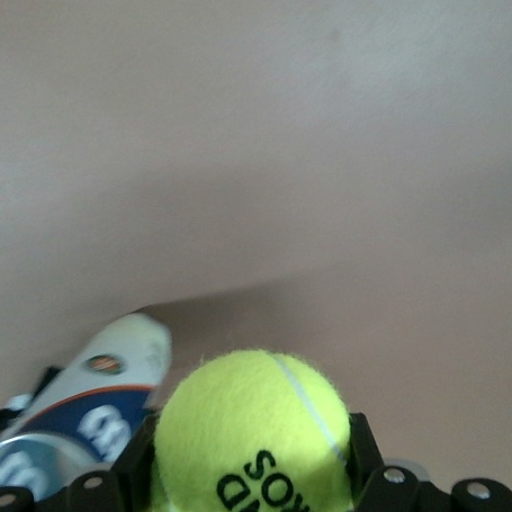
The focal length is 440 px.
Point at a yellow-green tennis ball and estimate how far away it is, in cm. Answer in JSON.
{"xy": [252, 436], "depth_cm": 12.0}
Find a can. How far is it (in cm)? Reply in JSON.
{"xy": [80, 422], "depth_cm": 26.4}
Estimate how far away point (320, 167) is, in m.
0.401
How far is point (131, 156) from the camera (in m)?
0.389
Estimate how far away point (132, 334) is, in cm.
37.8
